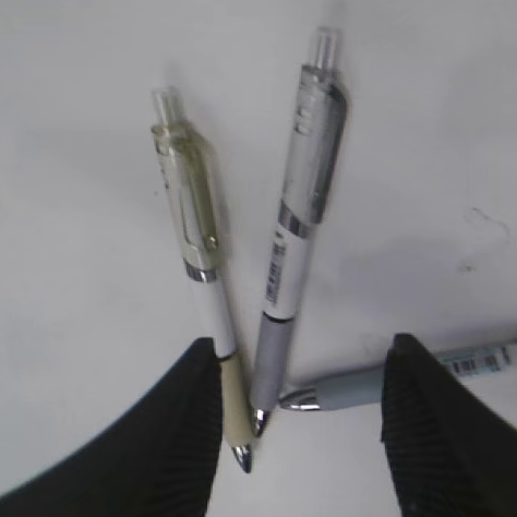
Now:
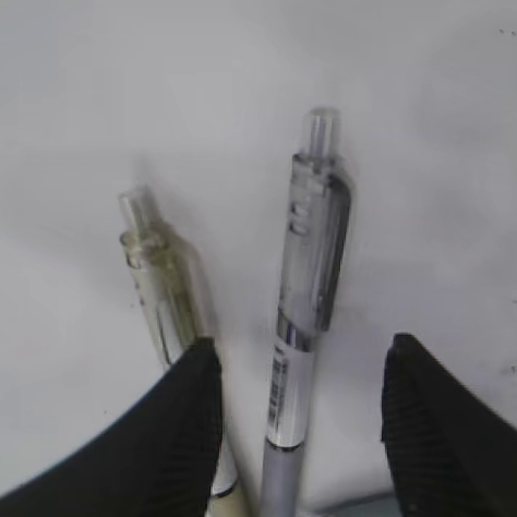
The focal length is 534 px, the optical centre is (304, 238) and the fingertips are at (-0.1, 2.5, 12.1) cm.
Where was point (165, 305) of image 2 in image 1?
[187, 190]
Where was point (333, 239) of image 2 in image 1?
[330, 143]
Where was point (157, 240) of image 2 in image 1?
[182, 133]
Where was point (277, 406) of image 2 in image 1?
[274, 283]
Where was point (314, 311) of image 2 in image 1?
[310, 205]
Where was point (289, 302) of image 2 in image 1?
[290, 194]
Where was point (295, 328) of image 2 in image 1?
[294, 218]
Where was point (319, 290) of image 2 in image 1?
[315, 187]
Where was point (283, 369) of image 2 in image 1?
[281, 251]
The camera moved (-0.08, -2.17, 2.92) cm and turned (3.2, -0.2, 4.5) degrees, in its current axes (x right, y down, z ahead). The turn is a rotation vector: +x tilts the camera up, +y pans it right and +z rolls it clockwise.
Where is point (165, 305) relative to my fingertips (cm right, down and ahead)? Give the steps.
Same point in image 1: (187, 190)
Lens distortion: small
Without the rotation = (187, 190) rotated by (-3.2, 0.2, -4.5) degrees = (187, 229)
Shift in y = 229 − 305 = -76 px
Pixels from centre = 229 − 238 = -9 px
Depth = (focal length × move down − pixels from centre × move ahead) ÷ shift = (534 × (-2.17) − (-9) × 2.92) ÷ (-76) = (-1158.78 − (-26.28)) ÷ (-76) = -1132.5 ÷ (-76) = 14.9 cm
Right of the camera = (x − centre x) × depth ÷ focal length = (165 − 304) × 14.9 ÷ 534 = -3.9 cm
Down from the camera = (y − centre y) × depth ÷ focal length = (305 − 238) × 14.9 ÷ 534 = 1.9 cm
Offset = (right, down, depth) − fingertips = (-3.9, 1.9, 14.9) − (-0.1, 2.5, 12.1) = (-3.8, -0.6, 2.8) cm
If I closed now, would that point be between the fingertips? no
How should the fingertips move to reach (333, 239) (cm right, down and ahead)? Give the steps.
Same point in image 1: (330, 143)
Lens distortion: small
Without the rotation = (330, 143) rotated by (-3.2, 0.2, -4.5) degrees = (325, 172)
Shift in y = 172 − 239 = -67 px
Pixels from centre = 172 − 238 = -66 px
Depth = (focal length × move down − pixels from centre × move ahead) ÷ shift = (534 × (-2.17) − (-66) × 2.92) ÷ (-67) = (-1158.78 − (-192.72)) ÷ (-67) = -966.06 ÷ (-67) = 14.4 cm
Right of the camera = (x − centre x) × depth ÷ focal length = (333 − 304) × 14.4 ÷ 534 = 0.8 cm
Down from the camera = (y − centre y) × depth ÷ focal length = (239 − 238) × 14.4 ÷ 534 = 0.0 cm
Offset = (right, down, depth) − fingertips = (0.8, 0.0, 14.4) − (-0.1, 2.5, 12.1) = (0.9, -2.5, 2.3) cm
If I closed now, would that point be between the fingertips? no
